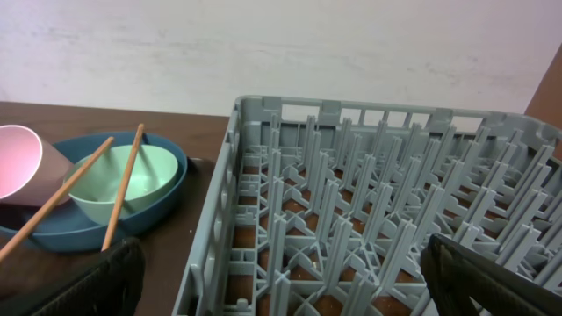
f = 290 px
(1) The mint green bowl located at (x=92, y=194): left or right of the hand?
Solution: Left.
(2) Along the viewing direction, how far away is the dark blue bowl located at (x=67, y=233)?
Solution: Approx. 24.8 cm.
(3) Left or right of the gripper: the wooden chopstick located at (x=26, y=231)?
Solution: Left.
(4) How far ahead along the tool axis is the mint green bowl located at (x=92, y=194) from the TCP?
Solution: Approx. 21.6 cm.
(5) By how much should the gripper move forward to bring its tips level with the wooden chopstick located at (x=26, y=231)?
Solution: Approx. 11.4 cm.
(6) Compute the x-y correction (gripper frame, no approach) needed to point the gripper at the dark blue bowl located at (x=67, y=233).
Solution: 18.6 cm to the left, 9.3 cm down.
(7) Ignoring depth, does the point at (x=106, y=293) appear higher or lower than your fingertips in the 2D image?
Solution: Lower.
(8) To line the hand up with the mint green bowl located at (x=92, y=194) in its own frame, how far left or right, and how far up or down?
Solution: 22.4 cm to the left, 11.1 cm down.
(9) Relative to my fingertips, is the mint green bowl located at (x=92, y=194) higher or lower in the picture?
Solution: Higher.
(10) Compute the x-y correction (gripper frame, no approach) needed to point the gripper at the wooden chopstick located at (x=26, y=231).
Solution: 20.9 cm to the left, 8.2 cm down.
